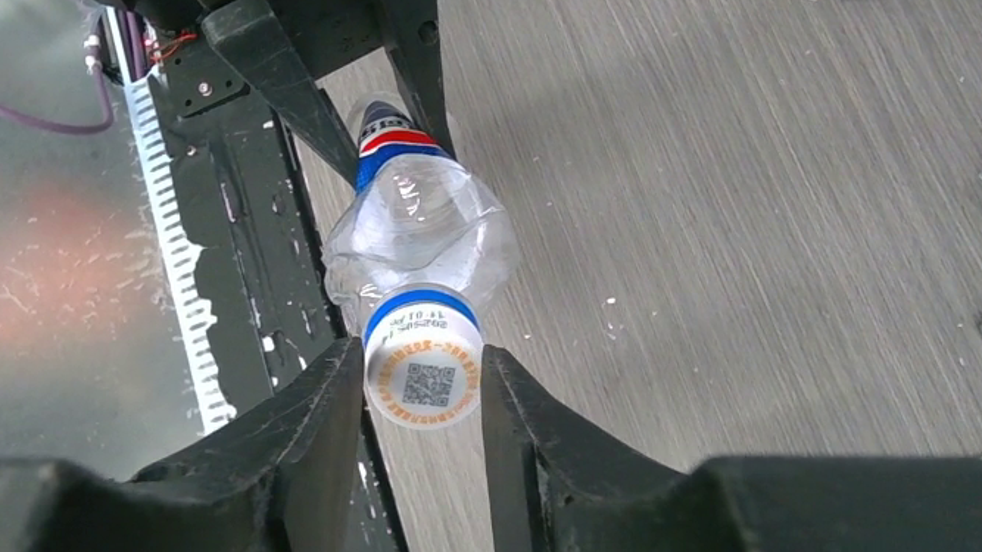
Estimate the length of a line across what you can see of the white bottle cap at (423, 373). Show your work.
Real size ~ 3.4 cm
Endpoints: (423, 289), (423, 429)
Size in the image = 429 - 289 = 140 px
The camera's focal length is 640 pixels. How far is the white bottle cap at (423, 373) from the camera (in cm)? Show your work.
Depth = focal length * real size / size in the image = 640 * 3.4 / 140 = 15.5 cm
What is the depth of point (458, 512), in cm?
44.8
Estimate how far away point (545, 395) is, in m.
0.107
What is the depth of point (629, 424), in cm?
42.4
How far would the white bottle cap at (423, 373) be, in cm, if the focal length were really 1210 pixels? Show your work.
Depth = focal length * real size / size in the image = 1210 * 3.4 / 140 = 29.4 cm
